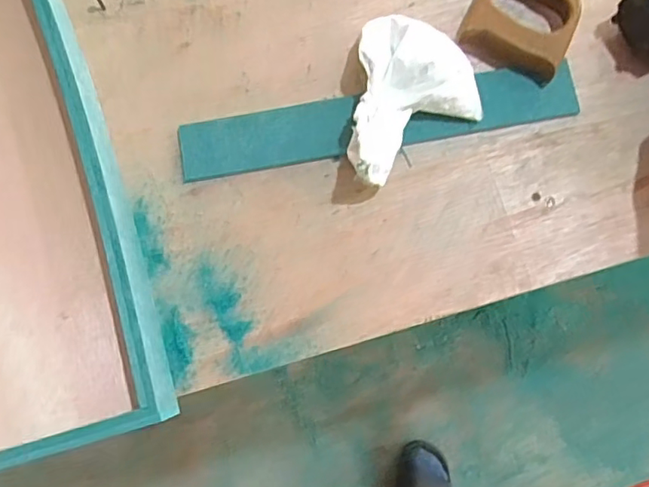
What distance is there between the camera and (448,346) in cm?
122.7

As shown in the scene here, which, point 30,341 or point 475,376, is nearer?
point 30,341

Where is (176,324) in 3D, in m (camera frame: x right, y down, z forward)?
(-0.123, 0.067, 0.475)

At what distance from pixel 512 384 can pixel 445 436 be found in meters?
0.185

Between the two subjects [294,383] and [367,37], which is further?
[294,383]

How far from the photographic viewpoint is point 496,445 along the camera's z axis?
120.9 centimetres

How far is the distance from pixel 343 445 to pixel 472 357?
13.09 inches

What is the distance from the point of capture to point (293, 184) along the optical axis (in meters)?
0.492

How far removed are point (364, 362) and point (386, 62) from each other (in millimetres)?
861

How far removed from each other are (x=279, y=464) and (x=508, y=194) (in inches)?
36.57

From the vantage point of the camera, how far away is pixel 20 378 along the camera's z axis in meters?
0.452

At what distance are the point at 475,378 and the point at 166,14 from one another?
3.226 ft

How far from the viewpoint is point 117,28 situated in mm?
524

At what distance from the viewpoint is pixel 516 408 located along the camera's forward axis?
1.224 meters

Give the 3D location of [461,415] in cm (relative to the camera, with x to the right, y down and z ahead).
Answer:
(29.1, 36.4, 121.8)

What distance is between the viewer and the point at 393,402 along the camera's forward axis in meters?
1.222

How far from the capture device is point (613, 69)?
1.658ft

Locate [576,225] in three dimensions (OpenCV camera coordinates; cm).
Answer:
(21.2, -1.6, 48.3)

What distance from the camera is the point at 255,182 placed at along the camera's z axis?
49.2cm

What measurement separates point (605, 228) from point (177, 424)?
3.258ft

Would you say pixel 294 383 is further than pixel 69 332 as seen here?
Yes
